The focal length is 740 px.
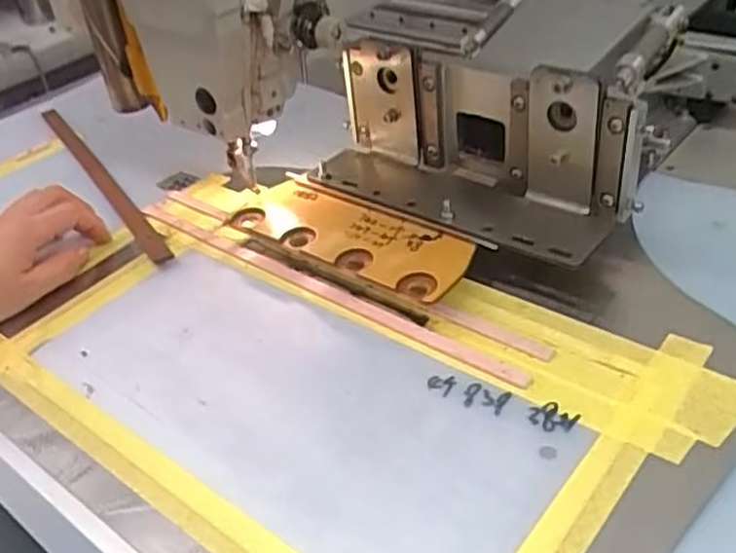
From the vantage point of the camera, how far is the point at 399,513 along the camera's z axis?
347 mm

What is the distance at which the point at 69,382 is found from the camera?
446 mm

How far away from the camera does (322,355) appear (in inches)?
17.35

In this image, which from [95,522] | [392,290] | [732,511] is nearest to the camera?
[732,511]

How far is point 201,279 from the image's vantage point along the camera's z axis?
1.670 ft

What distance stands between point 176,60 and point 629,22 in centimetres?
31.4

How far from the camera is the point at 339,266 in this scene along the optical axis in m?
0.479

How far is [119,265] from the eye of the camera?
0.551m

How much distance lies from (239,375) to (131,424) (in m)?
0.066

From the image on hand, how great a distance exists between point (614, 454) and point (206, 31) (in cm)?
33.1

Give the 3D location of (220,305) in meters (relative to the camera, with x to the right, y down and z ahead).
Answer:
(-0.097, 0.019, 0.486)

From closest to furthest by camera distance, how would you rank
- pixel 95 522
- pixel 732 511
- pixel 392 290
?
1. pixel 732 511
2. pixel 95 522
3. pixel 392 290

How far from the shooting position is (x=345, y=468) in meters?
0.375

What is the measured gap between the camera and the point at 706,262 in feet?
1.674

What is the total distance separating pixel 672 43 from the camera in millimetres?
539

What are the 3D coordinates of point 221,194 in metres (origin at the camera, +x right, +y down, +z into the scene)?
(-0.126, -0.071, 0.634)

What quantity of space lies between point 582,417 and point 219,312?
0.235 meters

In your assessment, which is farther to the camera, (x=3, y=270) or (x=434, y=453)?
(x=3, y=270)

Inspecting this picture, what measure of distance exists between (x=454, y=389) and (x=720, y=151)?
1.162ft

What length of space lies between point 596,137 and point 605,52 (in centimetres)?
11.9

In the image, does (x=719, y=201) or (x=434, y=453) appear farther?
(x=719, y=201)

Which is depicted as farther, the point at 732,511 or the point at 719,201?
the point at 719,201

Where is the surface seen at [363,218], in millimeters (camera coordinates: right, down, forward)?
(-3, -40, 505)
